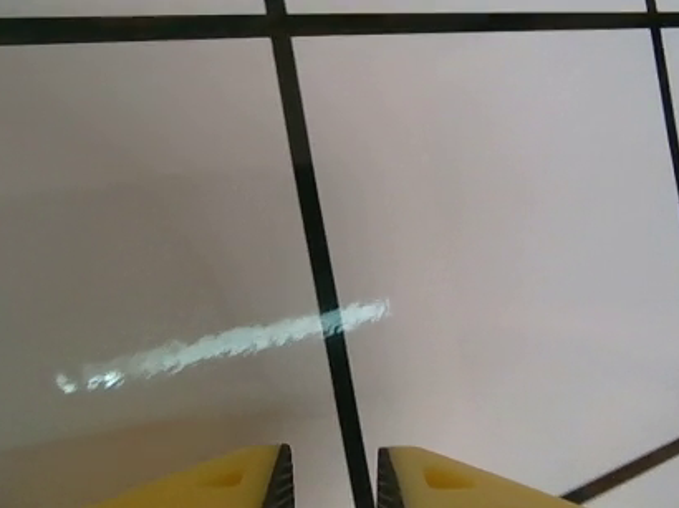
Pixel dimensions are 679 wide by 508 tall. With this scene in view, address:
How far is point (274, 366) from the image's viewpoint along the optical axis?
4.24 inches

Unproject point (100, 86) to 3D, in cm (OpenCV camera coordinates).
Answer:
(-3.6, -2.5, 9.6)

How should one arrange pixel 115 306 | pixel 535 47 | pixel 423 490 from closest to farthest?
pixel 423 490 < pixel 115 306 < pixel 535 47

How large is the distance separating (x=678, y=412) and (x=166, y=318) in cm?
12.2

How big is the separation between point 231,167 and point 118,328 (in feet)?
0.10

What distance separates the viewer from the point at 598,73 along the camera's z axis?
0.15 metres

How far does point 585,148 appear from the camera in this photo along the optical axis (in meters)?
0.14

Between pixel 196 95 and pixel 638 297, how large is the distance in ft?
0.35

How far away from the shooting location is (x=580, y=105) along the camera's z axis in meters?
0.14

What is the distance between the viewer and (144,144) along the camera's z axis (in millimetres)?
99

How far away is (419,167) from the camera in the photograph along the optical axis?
12.3 cm

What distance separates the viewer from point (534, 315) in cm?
13.5

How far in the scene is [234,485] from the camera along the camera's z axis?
0.08 m

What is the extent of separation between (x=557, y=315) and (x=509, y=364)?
1.6cm

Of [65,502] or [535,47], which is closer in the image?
[65,502]

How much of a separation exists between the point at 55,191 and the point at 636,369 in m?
0.13

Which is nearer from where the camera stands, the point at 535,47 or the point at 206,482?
the point at 206,482

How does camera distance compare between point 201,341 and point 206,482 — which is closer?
point 206,482

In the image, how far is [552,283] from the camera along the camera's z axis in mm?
138

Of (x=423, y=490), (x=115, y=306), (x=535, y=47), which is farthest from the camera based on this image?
(x=535, y=47)

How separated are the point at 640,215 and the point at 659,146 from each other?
19 mm

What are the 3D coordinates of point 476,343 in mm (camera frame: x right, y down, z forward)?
(26, 17, 127)

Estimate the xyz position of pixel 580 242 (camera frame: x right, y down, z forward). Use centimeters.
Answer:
(5.2, -0.3, 14.2)
